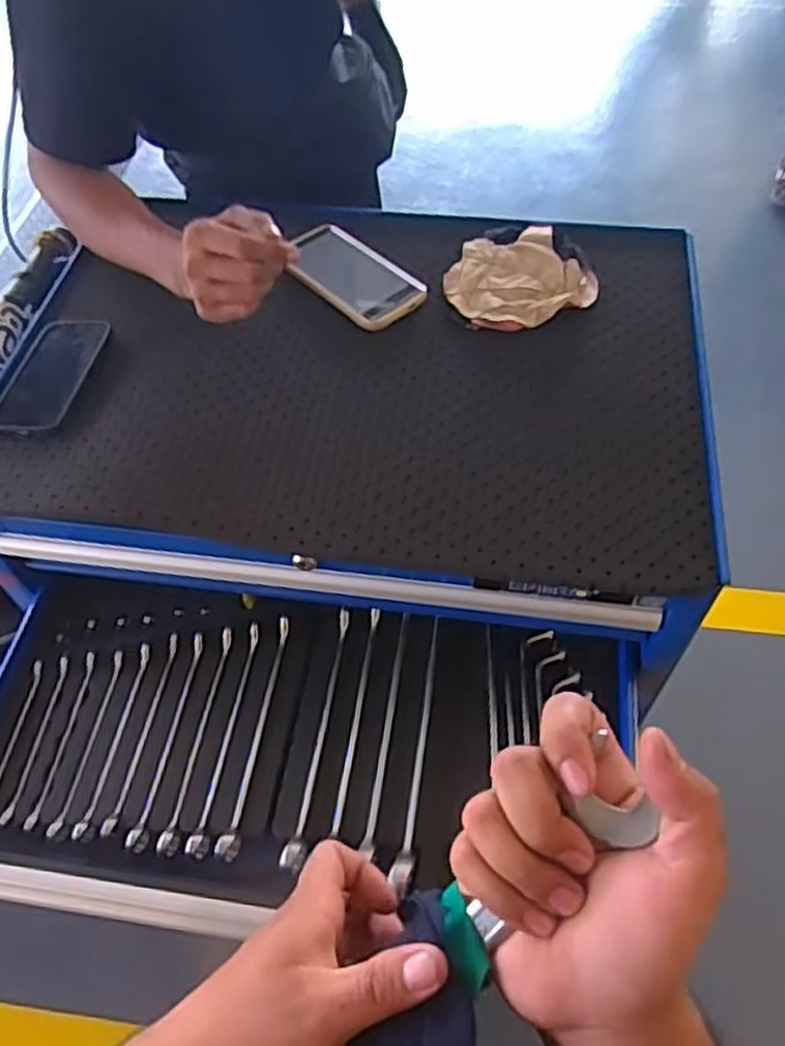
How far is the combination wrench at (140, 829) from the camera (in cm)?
71.4
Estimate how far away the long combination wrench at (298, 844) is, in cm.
70.5
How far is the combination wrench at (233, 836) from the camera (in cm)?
71.2
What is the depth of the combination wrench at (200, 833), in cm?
71.1
